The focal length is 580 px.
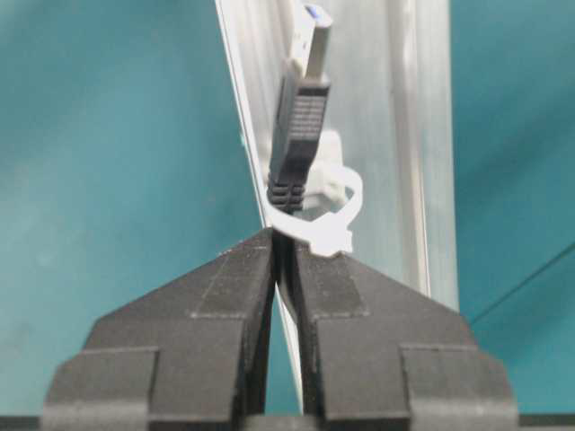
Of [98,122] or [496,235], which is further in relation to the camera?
[496,235]

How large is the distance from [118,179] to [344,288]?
115 millimetres

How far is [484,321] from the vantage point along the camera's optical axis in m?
0.241

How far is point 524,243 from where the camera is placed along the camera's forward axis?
0.227 metres

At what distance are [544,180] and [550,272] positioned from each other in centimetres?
4.2

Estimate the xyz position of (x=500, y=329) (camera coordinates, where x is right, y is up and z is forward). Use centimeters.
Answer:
(9.0, -4.4, 24.4)

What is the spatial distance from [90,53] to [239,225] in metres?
0.074

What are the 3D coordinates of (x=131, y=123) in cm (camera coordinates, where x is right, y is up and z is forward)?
(-4.9, 3.2, 18.7)

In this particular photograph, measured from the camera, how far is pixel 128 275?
208 millimetres

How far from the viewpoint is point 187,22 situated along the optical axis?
17.6cm

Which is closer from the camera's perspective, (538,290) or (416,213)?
(416,213)

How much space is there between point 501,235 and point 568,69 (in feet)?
0.209

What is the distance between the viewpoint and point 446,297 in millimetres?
221

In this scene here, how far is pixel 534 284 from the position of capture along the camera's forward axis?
0.236m

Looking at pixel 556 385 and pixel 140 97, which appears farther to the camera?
pixel 556 385

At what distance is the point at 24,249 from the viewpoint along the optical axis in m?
0.199

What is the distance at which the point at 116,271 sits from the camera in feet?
0.681
